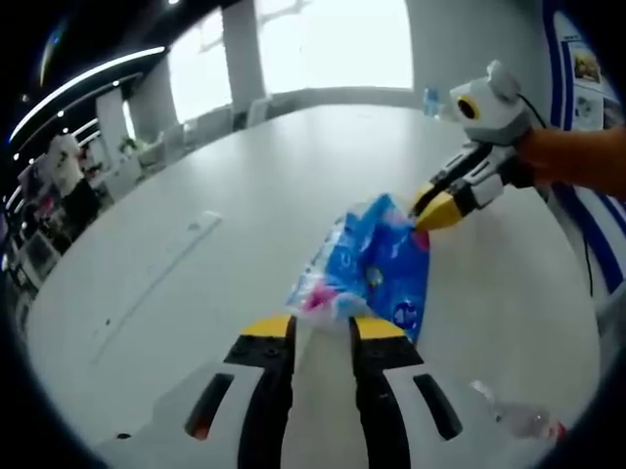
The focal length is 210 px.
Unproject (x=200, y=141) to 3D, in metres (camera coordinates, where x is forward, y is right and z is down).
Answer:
(1.978, -1.425, -1.040)

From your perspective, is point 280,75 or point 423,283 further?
point 280,75

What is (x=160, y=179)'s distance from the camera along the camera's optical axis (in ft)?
1.710

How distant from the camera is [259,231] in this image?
249mm

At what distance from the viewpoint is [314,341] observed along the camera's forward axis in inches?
5.42

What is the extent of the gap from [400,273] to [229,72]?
3271 mm

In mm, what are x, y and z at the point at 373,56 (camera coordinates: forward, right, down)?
(1496, 520, -1746)

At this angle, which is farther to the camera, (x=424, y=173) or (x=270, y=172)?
(x=270, y=172)

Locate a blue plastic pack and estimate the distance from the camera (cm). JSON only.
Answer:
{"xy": [370, 263], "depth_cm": 15.9}

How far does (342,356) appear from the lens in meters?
0.126

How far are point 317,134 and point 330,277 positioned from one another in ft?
1.973

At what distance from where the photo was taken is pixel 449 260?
182mm

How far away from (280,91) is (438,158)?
2.469 metres

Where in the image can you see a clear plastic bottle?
(519, 420)

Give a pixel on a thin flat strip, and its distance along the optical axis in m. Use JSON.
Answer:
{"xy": [191, 233], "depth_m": 0.260}

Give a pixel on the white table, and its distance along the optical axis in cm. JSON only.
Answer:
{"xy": [244, 176], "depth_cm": 39.9}

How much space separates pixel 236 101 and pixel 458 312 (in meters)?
3.222

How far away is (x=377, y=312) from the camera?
133mm

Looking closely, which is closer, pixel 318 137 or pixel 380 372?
pixel 380 372

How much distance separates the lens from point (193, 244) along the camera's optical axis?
0.239 m

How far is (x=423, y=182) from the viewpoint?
1.034 feet
